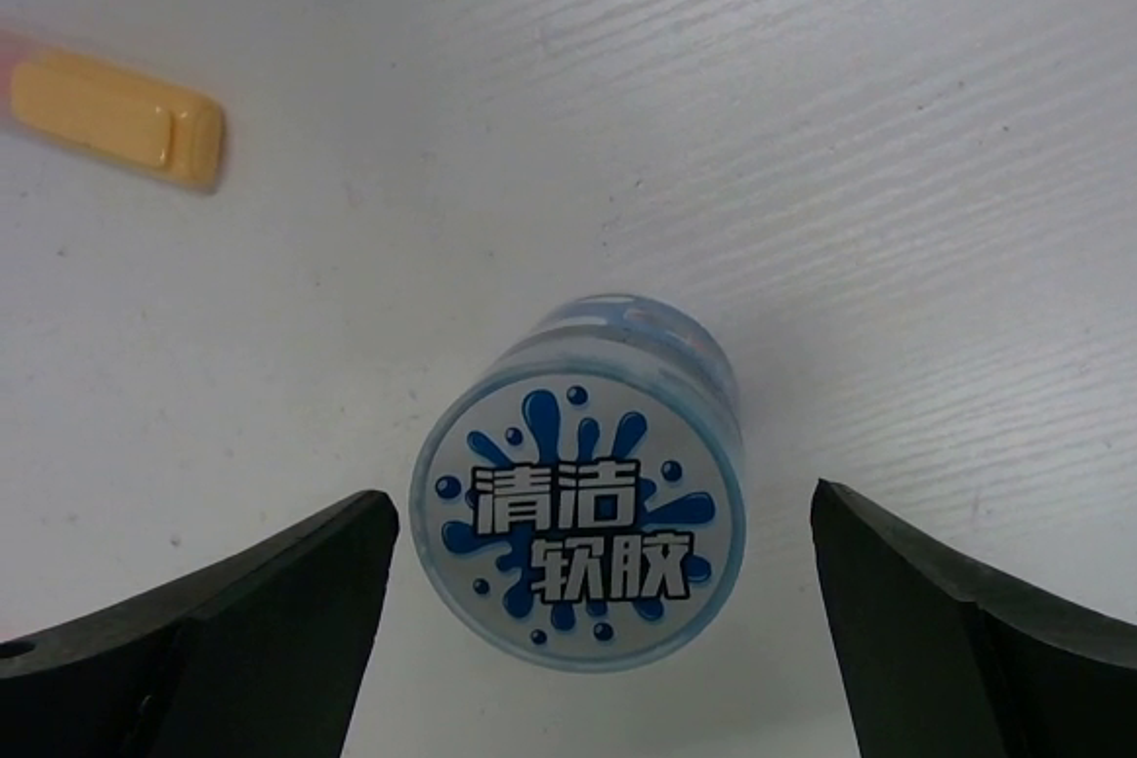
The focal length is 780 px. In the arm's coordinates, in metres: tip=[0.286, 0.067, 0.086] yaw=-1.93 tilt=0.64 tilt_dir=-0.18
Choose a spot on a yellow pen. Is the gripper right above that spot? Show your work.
Yellow pen: at (106, 110)
Going straight down, the gripper lands at: (601, 503)
Offset right in the image ≈ -0.127 m
Offset up in the image ≈ 0.080 m
Image right, in the arm's axes = (cos(yaw), sin(yaw)) = (cos(-1.93), sin(-1.93)) = (-0.352, -0.936)
Image up, in the arm's axes = (-sin(yaw), cos(yaw)) = (0.936, -0.352)
Move = offset right · image right + offset up · image up = -0.127 · (-0.352, -0.936) + 0.080 · (0.936, -0.352) = (0.120, 0.091) m
Target = tip + move = (0.286, 0.067) + (0.120, 0.091) = (0.406, 0.158) m
Length of the move = √(0.120² + 0.091²) = 0.151 m
Lined up (within 0.02 m)? 0.151 ≥ 0.02, so no
